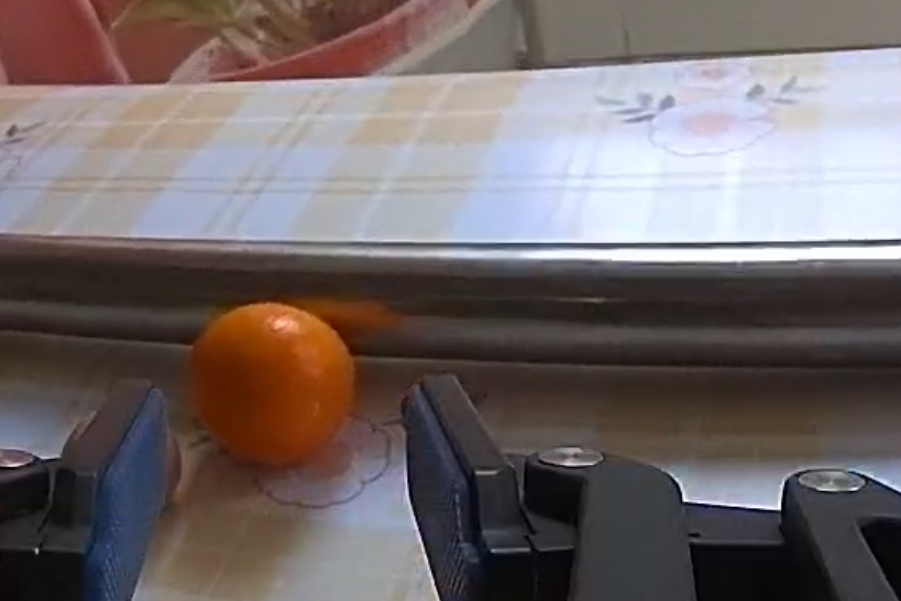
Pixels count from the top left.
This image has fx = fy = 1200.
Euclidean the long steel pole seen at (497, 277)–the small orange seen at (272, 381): 5.5 centimetres
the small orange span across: 3.6 centimetres
